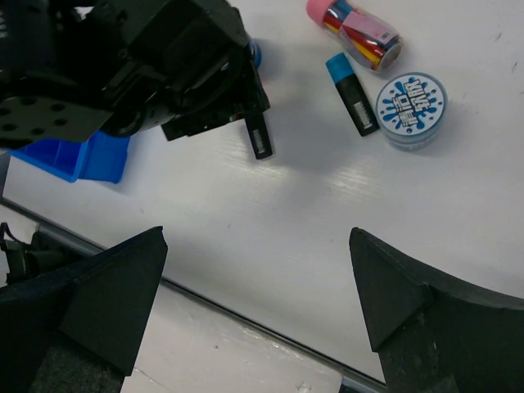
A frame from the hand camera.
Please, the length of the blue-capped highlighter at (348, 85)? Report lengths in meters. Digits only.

0.10

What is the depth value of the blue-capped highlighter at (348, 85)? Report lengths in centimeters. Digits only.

38

